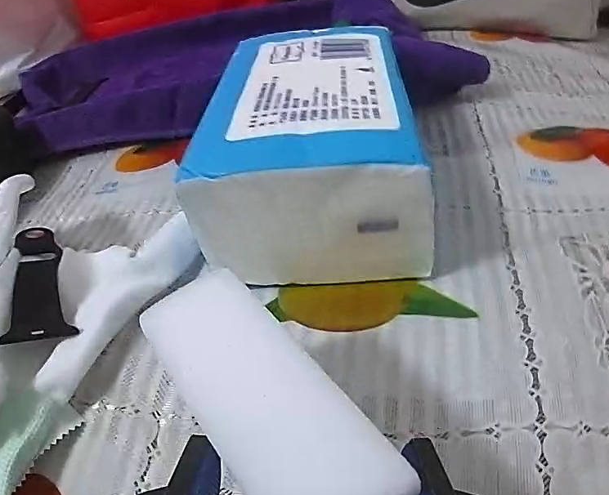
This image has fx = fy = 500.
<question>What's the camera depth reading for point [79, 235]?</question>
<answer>26.0 centimeters.</answer>
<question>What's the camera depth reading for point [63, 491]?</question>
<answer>14.1 centimeters.</answer>
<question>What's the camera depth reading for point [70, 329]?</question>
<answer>18.1 centimeters.</answer>
